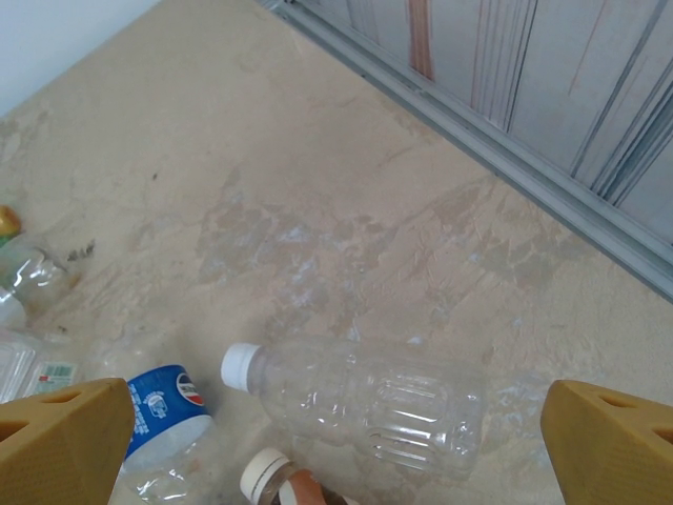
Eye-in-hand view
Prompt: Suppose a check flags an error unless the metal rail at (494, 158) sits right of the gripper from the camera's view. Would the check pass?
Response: yes

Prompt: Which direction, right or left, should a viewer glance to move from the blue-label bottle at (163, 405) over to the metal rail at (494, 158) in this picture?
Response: right

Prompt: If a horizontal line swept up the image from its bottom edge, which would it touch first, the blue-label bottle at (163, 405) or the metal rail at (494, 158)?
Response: the blue-label bottle

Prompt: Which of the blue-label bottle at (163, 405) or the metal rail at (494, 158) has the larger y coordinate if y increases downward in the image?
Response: the blue-label bottle

